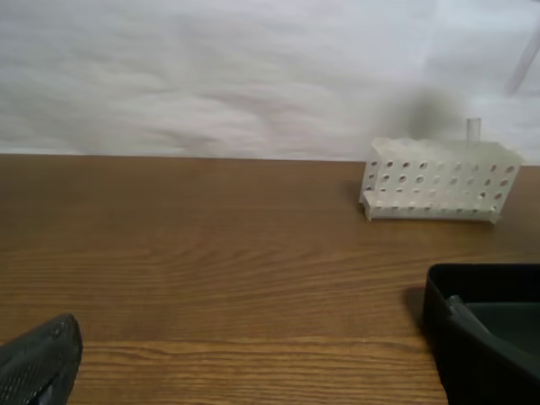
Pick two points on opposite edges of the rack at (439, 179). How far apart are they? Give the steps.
Physical size ≈ 18.7 cm
Edge pixels: (366, 166), (518, 172)
Size in the image = √((518 - 366)² + (172 - 166)²) = 152 px
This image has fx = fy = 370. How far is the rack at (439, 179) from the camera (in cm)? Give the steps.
Distance from the camera = focal length × physical size / size in the image = 370 × 18.7 / 152 = 45.5 cm
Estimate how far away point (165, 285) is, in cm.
36.2
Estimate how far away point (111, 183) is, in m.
0.54
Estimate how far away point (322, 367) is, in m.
0.28
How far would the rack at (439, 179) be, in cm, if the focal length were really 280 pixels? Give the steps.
Distance from the camera = focal length × physical size / size in the image = 280 × 18.7 / 152 = 34.4 cm
